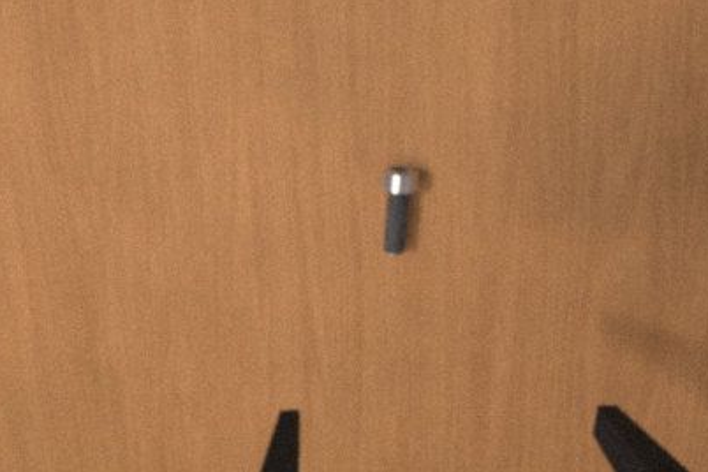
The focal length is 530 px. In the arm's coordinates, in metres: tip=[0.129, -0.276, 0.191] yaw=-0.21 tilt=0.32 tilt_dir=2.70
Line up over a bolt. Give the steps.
Bolt: at (397, 205)
Going straight down, the gripper lands at: (469, 224)
Error right in the picture ≈ -0.029 m
Error up in the picture ≈ 0.009 m
Picture right, in the arm's axes = (cos(yaw), sin(yaw)) = (cos(-0.21), sin(-0.21)) = (0.978, -0.208)
Picture up, in the arm's axes = (-sin(yaw), cos(yaw)) = (0.208, 0.978)
Move = error right × picture right + error up × picture up = -0.029 × (0.978, -0.208) + 0.009 × (0.208, 0.978) = (-0.026, 0.015) m
Target = tip + move = (0.129, -0.276) + (-0.026, 0.015) = (0.103, -0.261) m
Length of the move = √((-0.026)² + 0.015²) = 0.030 m
Lined up before the move (within 0.02 m)? 0.030 ≥ 0.02, so no
